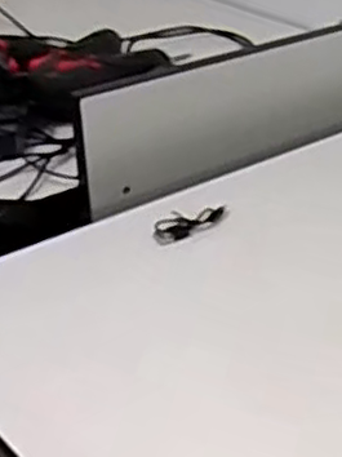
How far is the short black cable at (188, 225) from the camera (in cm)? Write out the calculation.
Edges: (155, 241), (224, 205)
True size ≈ 6.2 cm
Size in pixels = sqrt((224 - 155)^2 + (241 - 205)^2) = 78 px
Focal length ≈ 830 px
Depth = focal length * true size / size in pixels = 830 * 6.2 / 78 = 66.0 cm
